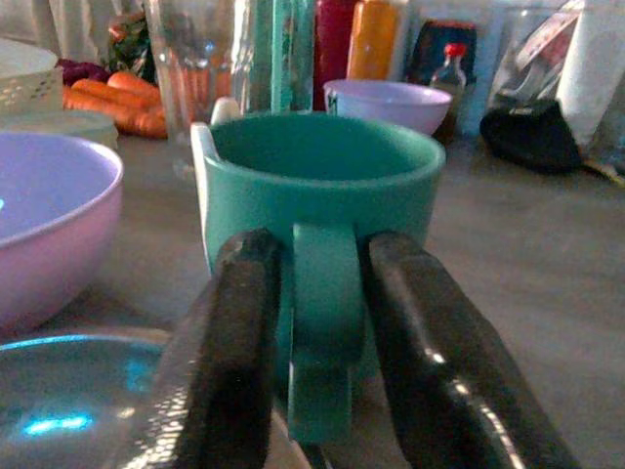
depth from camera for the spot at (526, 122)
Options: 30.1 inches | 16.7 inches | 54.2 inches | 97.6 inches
16.7 inches
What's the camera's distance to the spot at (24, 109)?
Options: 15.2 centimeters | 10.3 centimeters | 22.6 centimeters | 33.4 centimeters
33.4 centimeters
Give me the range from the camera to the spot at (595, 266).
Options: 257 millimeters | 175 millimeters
257 millimeters
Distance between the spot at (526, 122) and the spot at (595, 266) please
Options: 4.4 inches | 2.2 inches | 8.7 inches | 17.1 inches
8.7 inches
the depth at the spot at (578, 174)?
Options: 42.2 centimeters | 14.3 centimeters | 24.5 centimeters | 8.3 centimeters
42.2 centimeters
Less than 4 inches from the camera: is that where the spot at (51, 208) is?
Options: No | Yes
No
